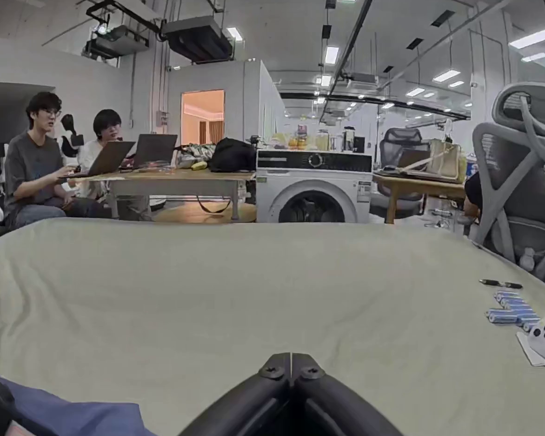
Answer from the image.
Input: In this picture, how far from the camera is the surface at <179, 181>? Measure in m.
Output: About 1.30 m
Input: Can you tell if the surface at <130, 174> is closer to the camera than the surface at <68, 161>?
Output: Yes
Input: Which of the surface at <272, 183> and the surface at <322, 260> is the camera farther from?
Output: The surface at <272, 183>
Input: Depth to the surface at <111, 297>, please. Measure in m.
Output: About 0.44 m
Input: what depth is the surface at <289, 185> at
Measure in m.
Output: About 1.31 m
